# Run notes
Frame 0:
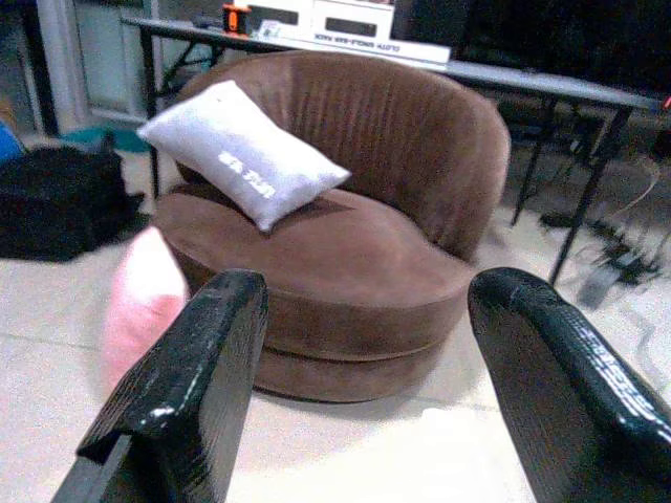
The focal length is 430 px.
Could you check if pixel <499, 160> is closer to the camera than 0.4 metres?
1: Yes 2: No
2

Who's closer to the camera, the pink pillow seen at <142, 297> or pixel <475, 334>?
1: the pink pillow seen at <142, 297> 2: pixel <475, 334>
2

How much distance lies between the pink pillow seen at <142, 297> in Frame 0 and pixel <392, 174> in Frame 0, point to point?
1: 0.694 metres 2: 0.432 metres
1

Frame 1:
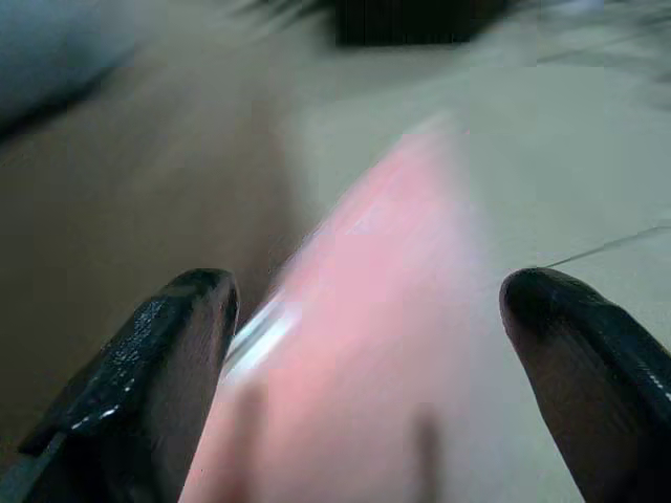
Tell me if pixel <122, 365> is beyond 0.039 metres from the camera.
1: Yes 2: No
1

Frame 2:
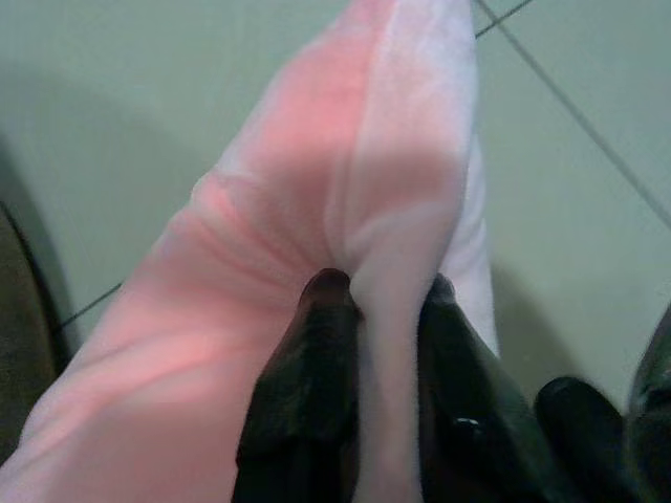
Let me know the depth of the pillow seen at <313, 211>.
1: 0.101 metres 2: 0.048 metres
1

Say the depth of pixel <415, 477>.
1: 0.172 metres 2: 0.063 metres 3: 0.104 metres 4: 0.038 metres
2

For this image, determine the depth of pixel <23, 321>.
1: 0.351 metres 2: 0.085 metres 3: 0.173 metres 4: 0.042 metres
1

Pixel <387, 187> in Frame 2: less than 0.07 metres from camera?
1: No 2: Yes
1

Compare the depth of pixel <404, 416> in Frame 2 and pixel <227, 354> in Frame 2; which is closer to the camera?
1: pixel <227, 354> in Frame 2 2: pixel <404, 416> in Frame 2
2

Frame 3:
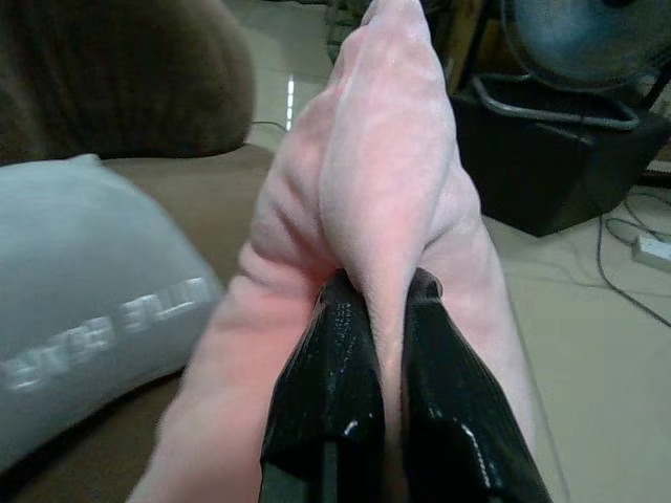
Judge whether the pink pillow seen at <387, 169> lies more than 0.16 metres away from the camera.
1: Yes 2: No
2

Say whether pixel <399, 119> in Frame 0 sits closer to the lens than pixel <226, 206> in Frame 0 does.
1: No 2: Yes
1

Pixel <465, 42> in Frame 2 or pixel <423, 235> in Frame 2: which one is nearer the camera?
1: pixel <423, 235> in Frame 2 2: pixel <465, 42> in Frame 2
1

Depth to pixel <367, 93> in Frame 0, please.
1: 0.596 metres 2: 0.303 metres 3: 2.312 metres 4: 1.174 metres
4

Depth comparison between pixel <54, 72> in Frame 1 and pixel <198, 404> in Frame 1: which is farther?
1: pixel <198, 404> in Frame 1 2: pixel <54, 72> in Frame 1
2

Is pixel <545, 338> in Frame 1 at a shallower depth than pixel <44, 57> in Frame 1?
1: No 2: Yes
2

